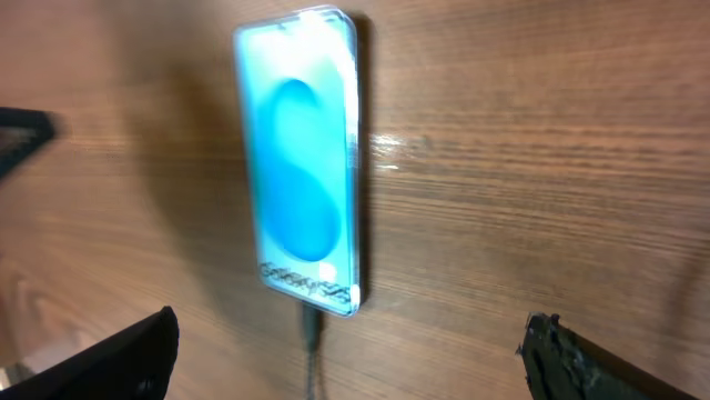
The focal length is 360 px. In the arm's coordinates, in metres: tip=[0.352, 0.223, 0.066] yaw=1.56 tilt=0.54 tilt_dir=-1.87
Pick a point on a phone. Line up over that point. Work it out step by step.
Phone: pixel (296, 49)
Going straight down, the gripper lands at: (441, 234)
Gap right in the image ≈ -0.071 m
Gap up in the image ≈ 0.079 m
Image right, in the arm's axes = (cos(yaw), sin(yaw)) = (cos(1.56), sin(1.56)) = (0.011, 1.000)
Image up, in the arm's axes = (-sin(yaw), cos(yaw)) = (-1.000, 0.011)
Move = gap right × image right + gap up × image up = -0.071 × (0.011, 1.000) + 0.079 × (-1.000, 0.011) = (-0.080, -0.070) m
Goal = tip + move = (0.352, 0.223) + (-0.080, -0.070) = (0.272, 0.153) m
Distance to move = √((-0.080)² + (-0.070)²) = 0.106 m
Lined up already (within 0.02 m)? 0.106 ≥ 0.02, so no
